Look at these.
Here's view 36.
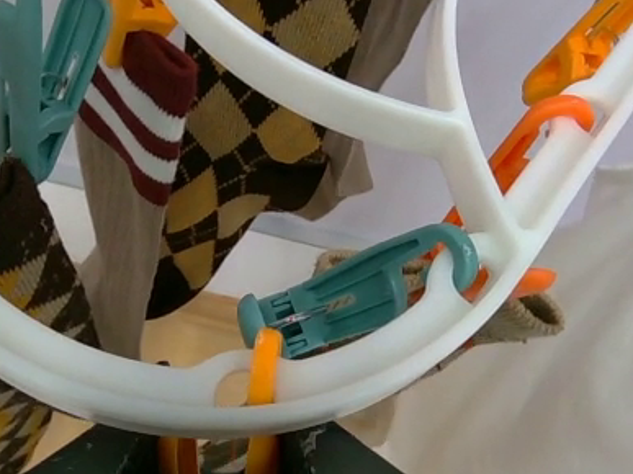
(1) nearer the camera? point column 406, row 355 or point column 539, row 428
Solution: That would be point column 406, row 355.
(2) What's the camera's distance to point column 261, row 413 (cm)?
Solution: I'd say 9.2 cm.
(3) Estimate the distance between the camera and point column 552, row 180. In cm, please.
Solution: Close to 11.9 cm.
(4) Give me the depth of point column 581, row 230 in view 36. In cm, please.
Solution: Estimated at 41.7 cm.
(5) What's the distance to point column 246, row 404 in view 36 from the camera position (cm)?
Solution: That's 9.4 cm.
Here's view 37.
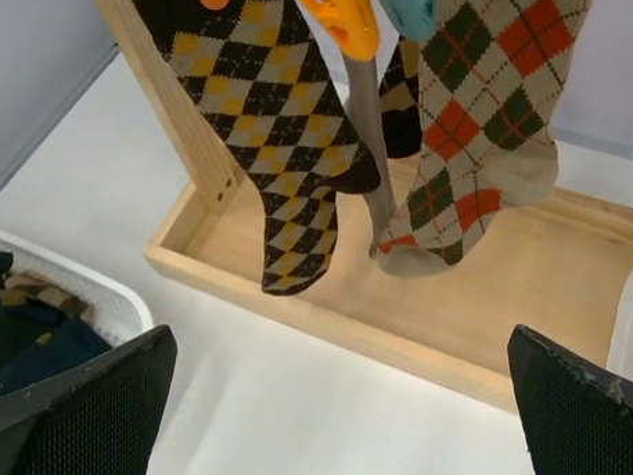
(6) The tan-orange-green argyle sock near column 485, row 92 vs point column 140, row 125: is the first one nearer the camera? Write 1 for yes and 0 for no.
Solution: 1
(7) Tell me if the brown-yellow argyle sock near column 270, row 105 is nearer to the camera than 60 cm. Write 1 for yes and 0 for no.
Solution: 1
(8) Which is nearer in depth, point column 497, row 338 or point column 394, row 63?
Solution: point column 394, row 63
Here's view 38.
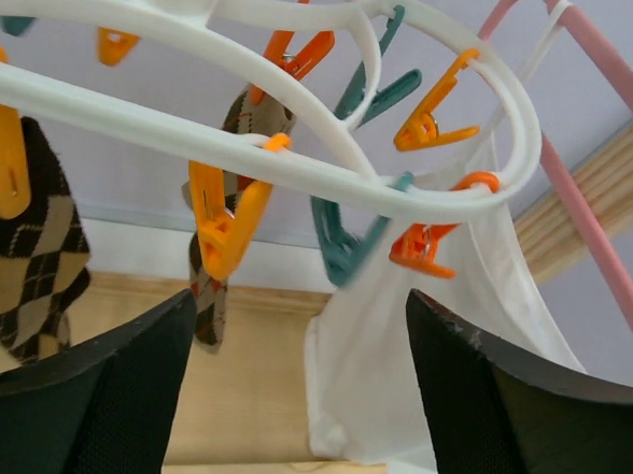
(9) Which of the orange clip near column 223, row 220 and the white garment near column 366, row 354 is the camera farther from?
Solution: The white garment is further.
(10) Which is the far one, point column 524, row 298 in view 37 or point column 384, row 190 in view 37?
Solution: Point column 524, row 298 in view 37 is deeper.
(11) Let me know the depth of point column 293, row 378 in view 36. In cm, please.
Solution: Close to 9.6 cm.
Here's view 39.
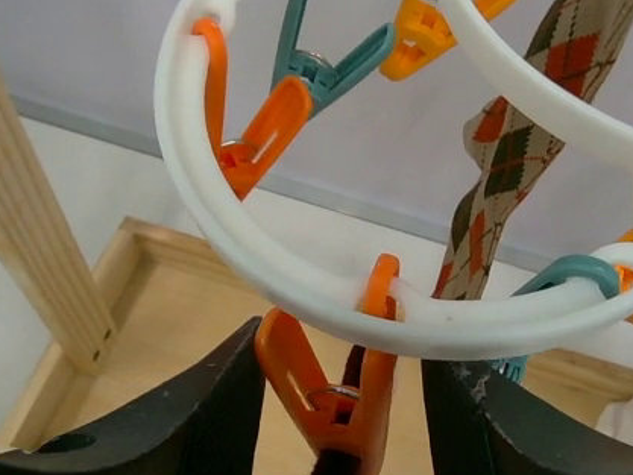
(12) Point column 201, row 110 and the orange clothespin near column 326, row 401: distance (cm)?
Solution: They're about 6.7 cm apart.
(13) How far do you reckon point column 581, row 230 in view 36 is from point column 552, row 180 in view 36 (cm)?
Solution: ~32.2 cm
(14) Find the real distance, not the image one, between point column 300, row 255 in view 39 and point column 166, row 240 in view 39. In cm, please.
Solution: Approximately 14.1 cm.
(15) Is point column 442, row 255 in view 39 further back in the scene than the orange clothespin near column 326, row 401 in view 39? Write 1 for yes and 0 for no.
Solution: 1
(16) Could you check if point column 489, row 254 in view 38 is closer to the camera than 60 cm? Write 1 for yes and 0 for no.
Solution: 1
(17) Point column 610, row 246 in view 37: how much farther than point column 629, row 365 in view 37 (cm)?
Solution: 7.8 cm.
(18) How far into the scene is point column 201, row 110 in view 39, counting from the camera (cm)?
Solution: Approximately 12.7 cm.
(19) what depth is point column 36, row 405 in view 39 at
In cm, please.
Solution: Around 48.2 cm.
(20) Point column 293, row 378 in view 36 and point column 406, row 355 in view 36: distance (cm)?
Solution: approx 1.8 cm
